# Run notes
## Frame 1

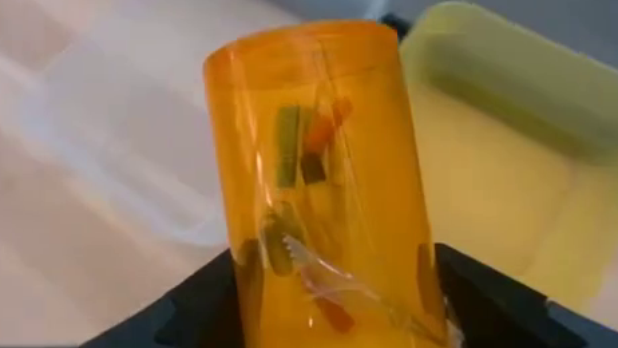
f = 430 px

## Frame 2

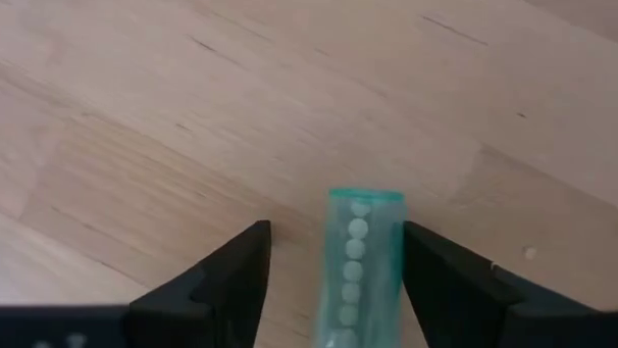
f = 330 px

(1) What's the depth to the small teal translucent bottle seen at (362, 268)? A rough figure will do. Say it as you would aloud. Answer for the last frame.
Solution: ten centimetres
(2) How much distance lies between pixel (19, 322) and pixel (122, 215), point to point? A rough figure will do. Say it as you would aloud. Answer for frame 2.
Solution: eight centimetres
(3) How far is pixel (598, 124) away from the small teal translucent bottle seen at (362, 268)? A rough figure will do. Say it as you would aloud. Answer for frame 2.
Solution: nine centimetres
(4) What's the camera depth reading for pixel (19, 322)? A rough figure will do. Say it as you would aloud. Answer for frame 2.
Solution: three centimetres
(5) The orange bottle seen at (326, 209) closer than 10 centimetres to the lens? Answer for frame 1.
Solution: yep
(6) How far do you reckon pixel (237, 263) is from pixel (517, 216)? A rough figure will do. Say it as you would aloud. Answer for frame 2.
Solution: nine centimetres
